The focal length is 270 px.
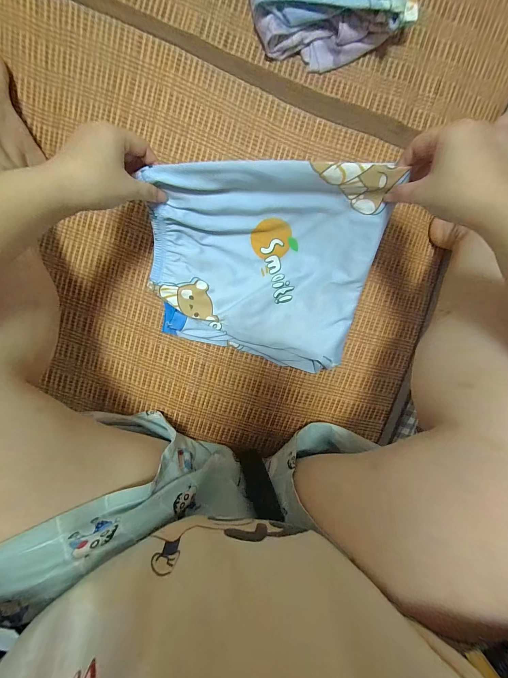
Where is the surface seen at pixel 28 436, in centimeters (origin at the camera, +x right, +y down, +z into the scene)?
(-16.9, 7.3, 20.0)

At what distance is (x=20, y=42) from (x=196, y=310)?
0.418 m

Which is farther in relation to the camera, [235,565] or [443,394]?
[443,394]

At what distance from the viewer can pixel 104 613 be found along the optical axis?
17.3 cm

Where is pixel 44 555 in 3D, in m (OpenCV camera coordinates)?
(-0.158, 0.163, 0.201)

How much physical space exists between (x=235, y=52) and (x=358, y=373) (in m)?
0.476

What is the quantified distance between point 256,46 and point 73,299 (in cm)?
42.4

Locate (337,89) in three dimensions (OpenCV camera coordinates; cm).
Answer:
(11.4, -33.9, 36.1)

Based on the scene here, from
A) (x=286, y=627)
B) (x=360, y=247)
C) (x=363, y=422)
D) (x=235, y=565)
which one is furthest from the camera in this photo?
(x=363, y=422)

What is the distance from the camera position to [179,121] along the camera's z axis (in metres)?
0.361

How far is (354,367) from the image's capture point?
1.371 ft

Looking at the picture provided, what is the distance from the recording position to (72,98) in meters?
0.363

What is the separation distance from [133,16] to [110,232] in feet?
0.874

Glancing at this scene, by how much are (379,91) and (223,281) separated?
1.095ft

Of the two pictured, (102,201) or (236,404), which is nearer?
(102,201)

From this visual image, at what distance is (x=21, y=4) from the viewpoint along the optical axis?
1.108 ft

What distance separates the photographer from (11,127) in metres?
0.331

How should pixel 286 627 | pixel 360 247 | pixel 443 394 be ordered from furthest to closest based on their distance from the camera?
pixel 360 247 → pixel 443 394 → pixel 286 627

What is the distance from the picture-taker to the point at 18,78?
1.188ft

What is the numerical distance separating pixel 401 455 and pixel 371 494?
4.6 centimetres

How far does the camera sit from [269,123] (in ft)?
1.189

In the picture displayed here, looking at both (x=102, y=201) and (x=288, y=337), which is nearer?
(x=102, y=201)

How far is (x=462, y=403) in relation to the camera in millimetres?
223
